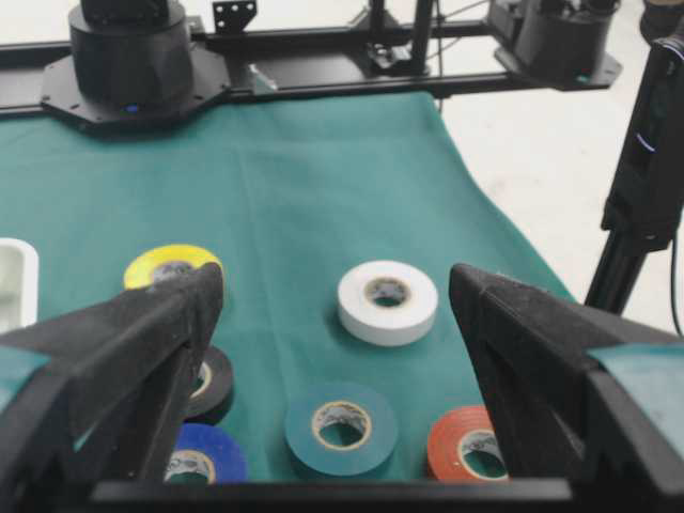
Test: the white tape roll @ x=388, y=299 width greater than 5 cm?
Yes.

depth of the white tape roll @ x=388, y=299
54.5 cm.

